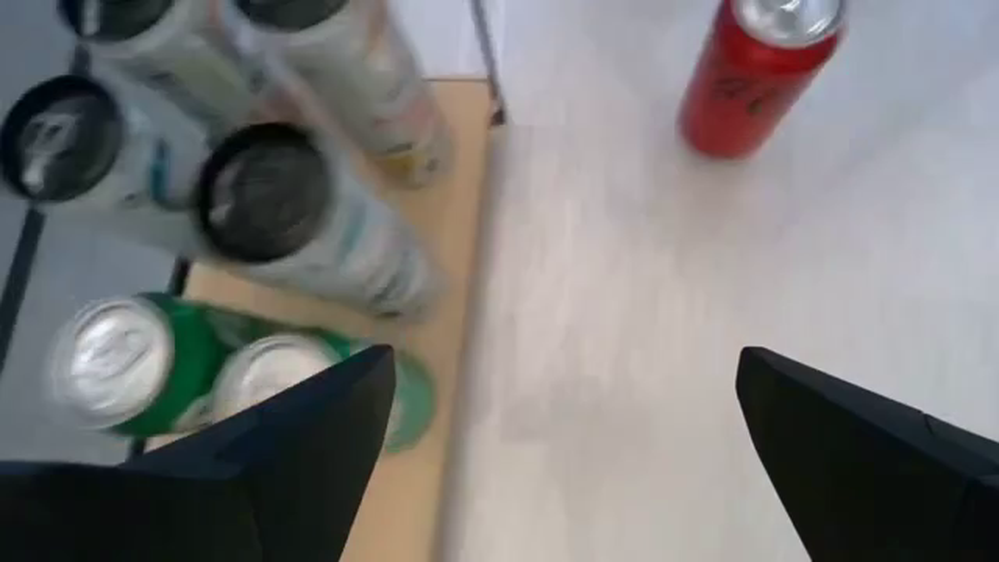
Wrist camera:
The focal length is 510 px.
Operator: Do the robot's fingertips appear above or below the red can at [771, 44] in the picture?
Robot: Below.
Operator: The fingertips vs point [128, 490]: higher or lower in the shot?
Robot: Higher.
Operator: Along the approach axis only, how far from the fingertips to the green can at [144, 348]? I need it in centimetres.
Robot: 8.3 centimetres.
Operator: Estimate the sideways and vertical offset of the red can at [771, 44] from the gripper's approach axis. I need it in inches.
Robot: 4.9 inches to the right and 3.3 inches up.
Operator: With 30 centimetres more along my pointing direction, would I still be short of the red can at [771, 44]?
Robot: No.
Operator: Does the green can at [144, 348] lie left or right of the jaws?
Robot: Left.
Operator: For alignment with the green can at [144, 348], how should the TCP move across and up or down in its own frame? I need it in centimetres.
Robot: 15.5 centimetres to the left and 3.7 centimetres down.
